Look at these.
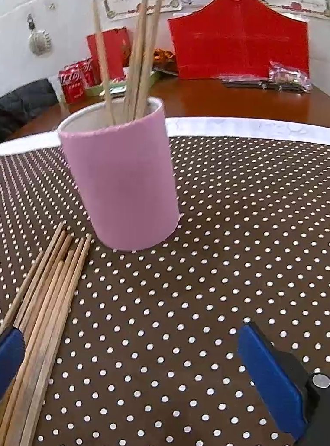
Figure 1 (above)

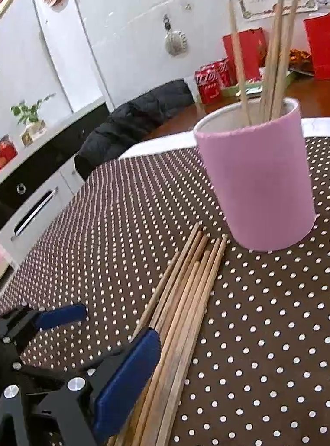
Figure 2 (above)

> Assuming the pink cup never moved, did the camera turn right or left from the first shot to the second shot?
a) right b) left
b) left
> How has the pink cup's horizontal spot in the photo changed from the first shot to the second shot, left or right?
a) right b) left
a) right
